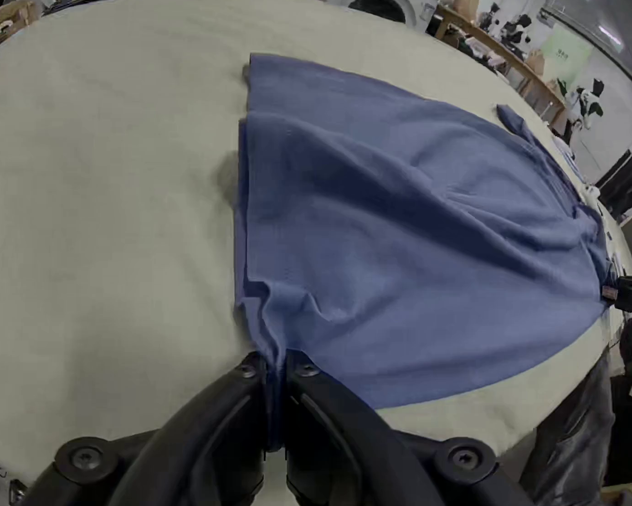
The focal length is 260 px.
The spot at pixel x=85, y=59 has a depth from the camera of 153 mm.
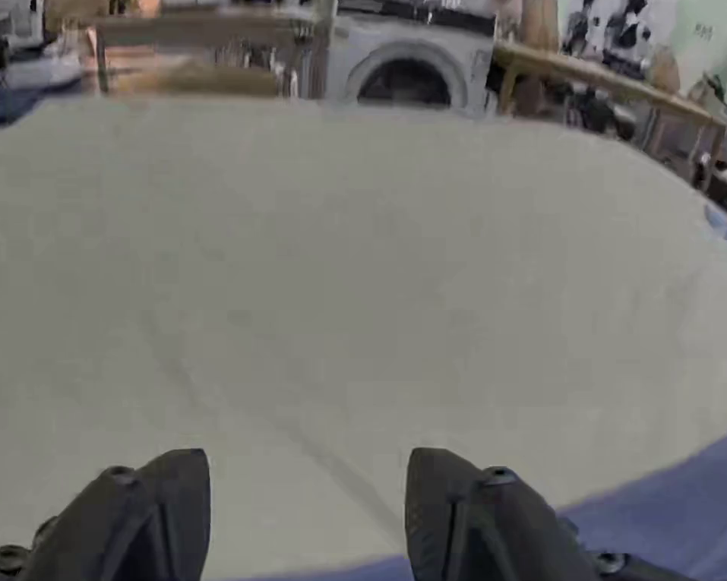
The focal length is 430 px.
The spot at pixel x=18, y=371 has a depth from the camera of 244 mm.
